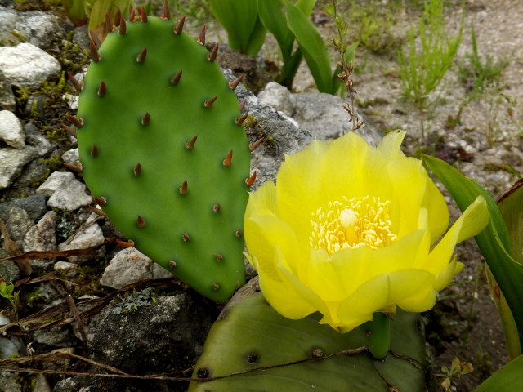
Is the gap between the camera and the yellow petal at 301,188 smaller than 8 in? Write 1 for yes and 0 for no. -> 0
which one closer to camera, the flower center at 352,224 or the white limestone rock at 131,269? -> The flower center.
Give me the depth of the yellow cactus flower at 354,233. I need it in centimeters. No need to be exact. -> About 27 cm.
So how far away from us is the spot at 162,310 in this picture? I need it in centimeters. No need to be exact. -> About 35 cm.
